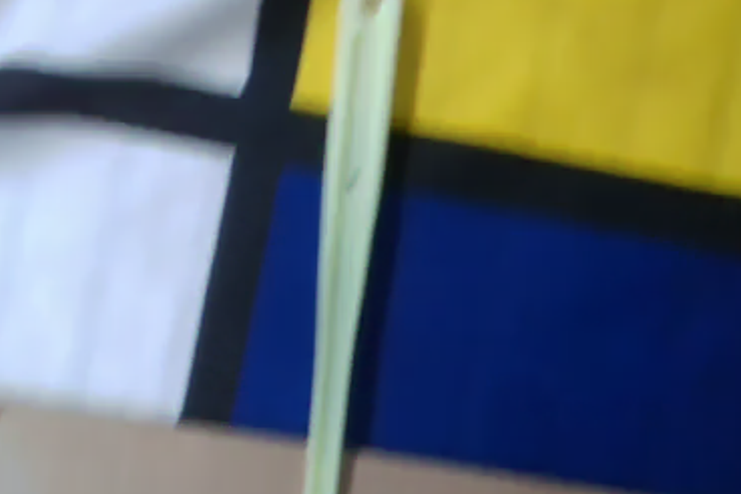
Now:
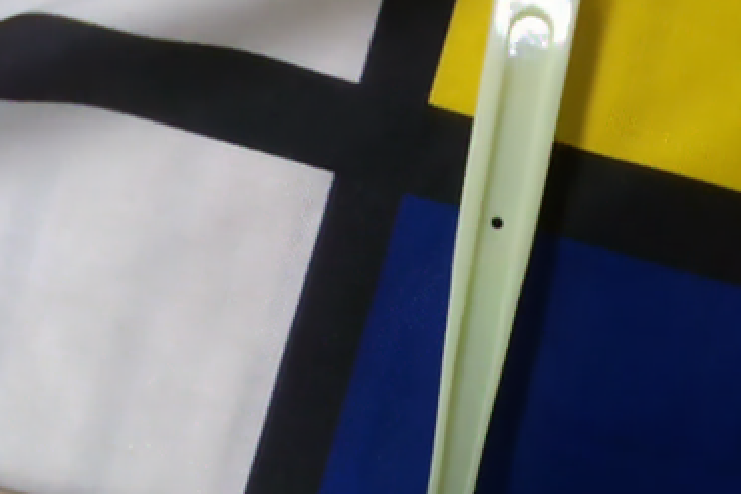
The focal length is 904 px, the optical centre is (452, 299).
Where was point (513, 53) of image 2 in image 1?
[348, 61]
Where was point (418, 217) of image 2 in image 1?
[295, 184]
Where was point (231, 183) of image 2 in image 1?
[160, 170]
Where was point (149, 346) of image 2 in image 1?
[111, 291]
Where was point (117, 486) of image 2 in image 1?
[96, 392]
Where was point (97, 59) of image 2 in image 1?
[58, 90]
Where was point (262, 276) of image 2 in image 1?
[187, 234]
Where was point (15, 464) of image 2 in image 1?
[22, 382]
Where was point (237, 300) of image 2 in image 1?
[171, 253]
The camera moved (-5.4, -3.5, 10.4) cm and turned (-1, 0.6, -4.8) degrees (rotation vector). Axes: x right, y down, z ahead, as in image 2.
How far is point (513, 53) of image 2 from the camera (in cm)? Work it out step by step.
In image 1: (348, 61)
Lens distortion: small
With the camera's turn undone = (348, 61) rotated by (1, -0.6, 4.8) degrees = (359, 35)
Parallax in x = 359 - 513 = -154 px
Pixels from centre = 359 - 452 = -93 px
Depth = (focal length × move right - pixels from centre × move ahead) / parallax = (904 × (-5.4) - (-93) × 10.4) / (-154) = (-4881.6 - (-967.2)) / (-154) = -3914.4 / (-154) = 25.4 cm
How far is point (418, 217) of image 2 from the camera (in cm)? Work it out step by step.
In image 1: (295, 184)
Lens distortion: small
With the camera's turn undone = (295, 184) rotated by (1, -0.6, 4.8) degrees = (296, 155)
Parallax in x = 296 - 418 = -122 px
Pixels from centre = 296 - 452 = -156 px
Depth = (focal length × move right - pixels from centre × move ahead) / parallax = (904 × (-5.4) - (-156) × 10.4) / (-122) = (-4881.6 - (-1622.4)) / (-122) = -3259.2 / (-122) = 26.7 cm
